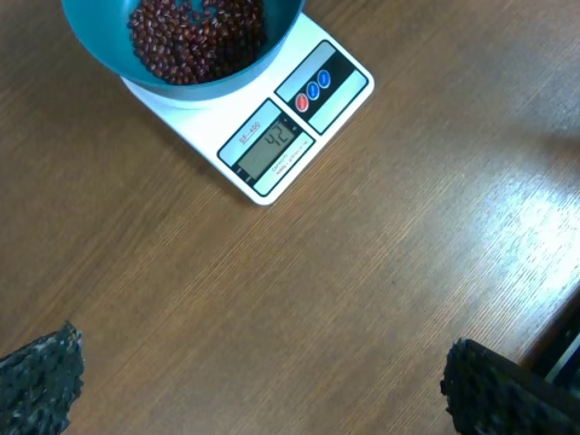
depth of the white scale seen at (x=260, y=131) (cm):
33
